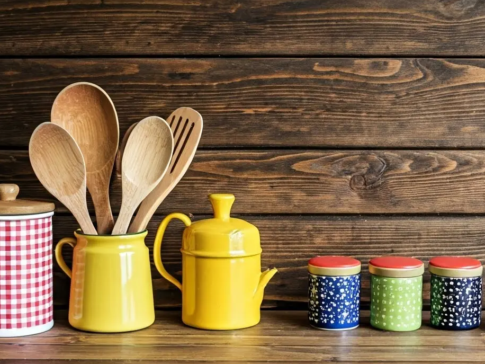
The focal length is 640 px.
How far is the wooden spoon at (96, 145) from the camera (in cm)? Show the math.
Edge pixels: (58, 93), (113, 224)
Real span across the view ≈ 22.6 cm
Span in pixels = √((113 − 58)² + (224 − 93)²) = 142 px
Depth = focal length × real span ÷ span in pixels = 640 × 22.6 ÷ 142 = 101.9 cm
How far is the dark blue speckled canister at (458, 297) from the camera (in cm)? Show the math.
Edge pixels: (455, 256), (455, 329)
Real span across the view ≈ 11.4 cm
Span in pixels = 329 − 256 = 73 px
Depth = focal length × real span ÷ span in pixels = 640 × 11.4 ÷ 73 = 99.9 cm
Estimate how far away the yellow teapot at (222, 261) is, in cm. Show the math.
Edge pixels: (176, 212), (234, 329)
Real span across the view ≈ 20.2 cm
Span in pixels = √((234 − 176)² + (329 − 212)²) = 131 px
Depth = focal length × real span ÷ span in pixels = 640 × 20.2 ÷ 131 = 98.7 cm
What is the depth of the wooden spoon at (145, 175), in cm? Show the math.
Edge pixels: (157, 116), (124, 234)
Real span across the view ≈ 18.8 cm
Span in pixels = √((157 − 124)² + (234 − 116)²) = 123 px
Depth = focal length × real span ÷ span in pixels = 640 × 18.8 ÷ 123 = 97.8 cm
